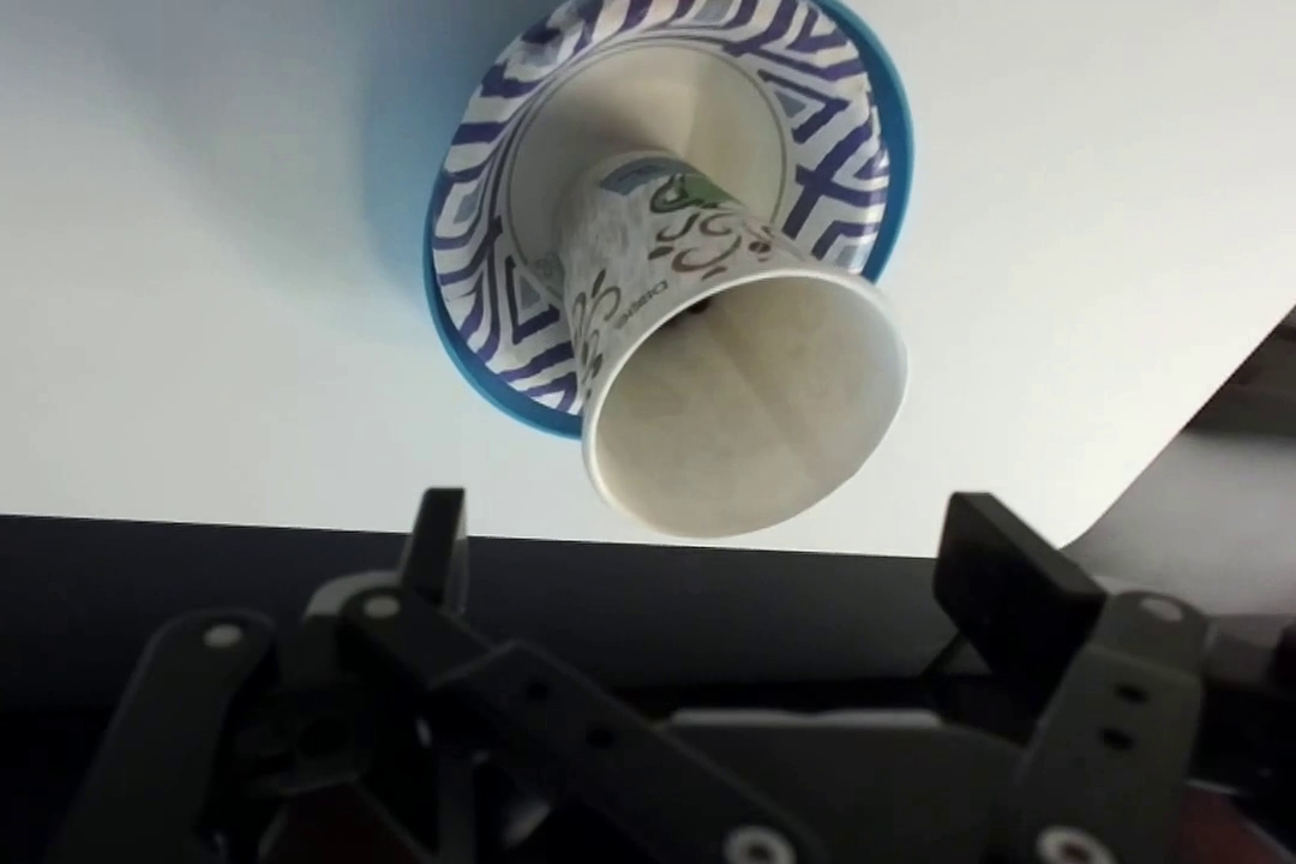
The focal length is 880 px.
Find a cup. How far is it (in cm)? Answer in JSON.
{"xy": [738, 343], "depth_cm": 28.2}
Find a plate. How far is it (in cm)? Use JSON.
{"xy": [749, 85], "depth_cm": 28.6}
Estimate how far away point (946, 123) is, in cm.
37.1
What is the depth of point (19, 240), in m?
0.310
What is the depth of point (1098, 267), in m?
0.449
